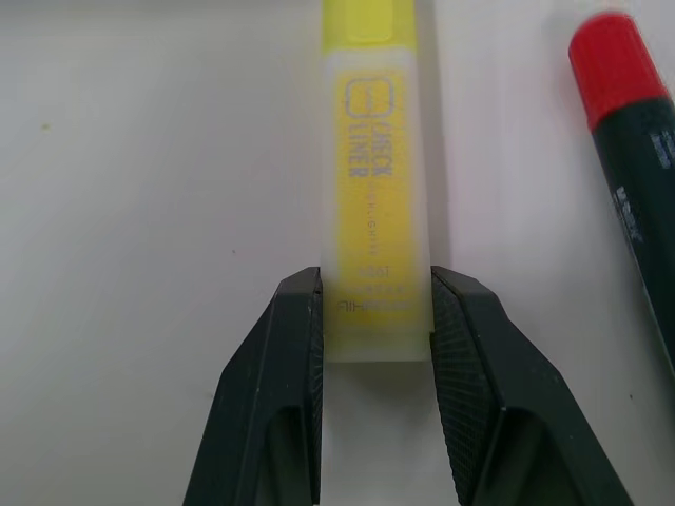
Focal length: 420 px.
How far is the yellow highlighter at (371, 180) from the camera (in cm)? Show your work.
Real size ≈ 2.2 cm
Endpoints: (323, 182), (425, 179)
Size in pixels = √((425 - 323)² + (182 - 179)²) = 102 px
Depth = focal length · real size / size in pixels = 420 · 2.2 / 102 = 9.1 cm
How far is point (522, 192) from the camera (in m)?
0.11
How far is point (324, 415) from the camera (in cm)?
9.1
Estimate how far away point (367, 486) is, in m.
0.09
